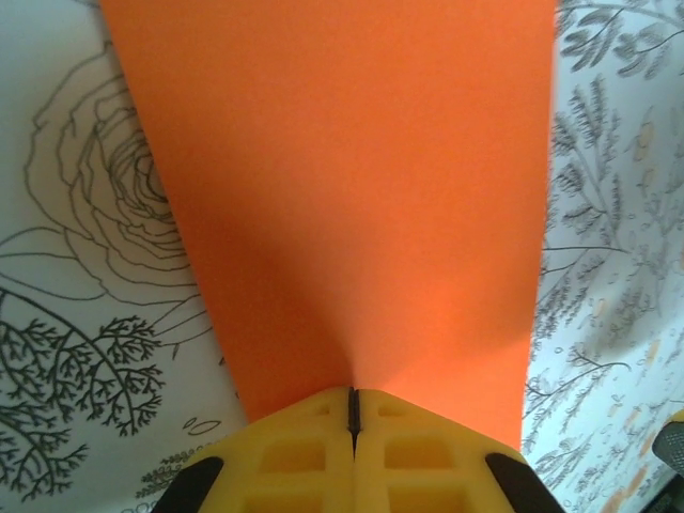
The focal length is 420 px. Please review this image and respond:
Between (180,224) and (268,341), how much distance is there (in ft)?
0.098

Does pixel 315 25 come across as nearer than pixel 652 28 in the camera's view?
Yes

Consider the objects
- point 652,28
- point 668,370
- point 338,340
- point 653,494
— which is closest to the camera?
point 338,340

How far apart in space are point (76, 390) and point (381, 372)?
66mm

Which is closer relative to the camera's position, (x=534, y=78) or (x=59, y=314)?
(x=59, y=314)

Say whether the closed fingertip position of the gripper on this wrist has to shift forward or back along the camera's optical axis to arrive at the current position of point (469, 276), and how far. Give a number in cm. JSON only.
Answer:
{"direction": "forward", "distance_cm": 2.4}

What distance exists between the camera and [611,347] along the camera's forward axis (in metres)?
0.195

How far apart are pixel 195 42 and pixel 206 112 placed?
1.0 cm

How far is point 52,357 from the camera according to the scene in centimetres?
6.4

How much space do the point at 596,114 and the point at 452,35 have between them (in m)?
0.068

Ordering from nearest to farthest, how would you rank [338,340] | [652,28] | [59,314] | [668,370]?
[59,314] → [338,340] → [652,28] → [668,370]

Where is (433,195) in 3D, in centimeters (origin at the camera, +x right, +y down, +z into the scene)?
(2.1, -1.5, 10.0)

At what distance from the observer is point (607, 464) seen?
252 mm

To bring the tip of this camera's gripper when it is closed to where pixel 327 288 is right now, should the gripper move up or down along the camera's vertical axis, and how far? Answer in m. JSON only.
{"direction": "up", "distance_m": 0.028}

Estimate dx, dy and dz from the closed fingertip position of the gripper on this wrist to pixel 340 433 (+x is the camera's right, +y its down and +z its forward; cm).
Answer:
(-0.3, -0.4, -2.3)

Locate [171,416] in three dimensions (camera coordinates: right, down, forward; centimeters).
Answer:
(-3.3, 3.0, 7.8)

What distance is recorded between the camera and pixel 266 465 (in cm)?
6.9

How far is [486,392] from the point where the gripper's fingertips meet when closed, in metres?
0.068

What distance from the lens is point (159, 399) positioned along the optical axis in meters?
0.076

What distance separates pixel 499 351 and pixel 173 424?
0.338ft

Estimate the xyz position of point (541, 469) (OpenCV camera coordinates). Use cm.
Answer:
(9.1, 9.9, 19.3)

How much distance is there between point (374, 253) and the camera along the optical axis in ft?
0.310

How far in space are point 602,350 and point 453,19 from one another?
0.550 feet

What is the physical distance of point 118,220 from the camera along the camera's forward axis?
6.3cm

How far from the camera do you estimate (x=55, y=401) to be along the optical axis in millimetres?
66

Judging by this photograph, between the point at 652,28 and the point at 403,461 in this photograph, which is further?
the point at 652,28

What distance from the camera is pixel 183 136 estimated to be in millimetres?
64
